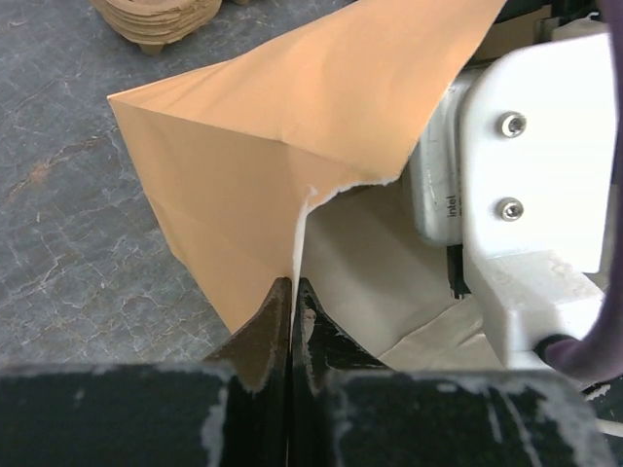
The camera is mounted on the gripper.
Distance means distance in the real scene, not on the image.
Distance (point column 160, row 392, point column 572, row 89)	0.10 m
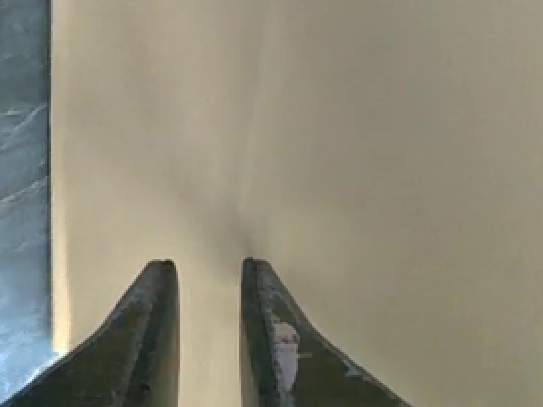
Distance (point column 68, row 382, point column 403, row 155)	0.07 m
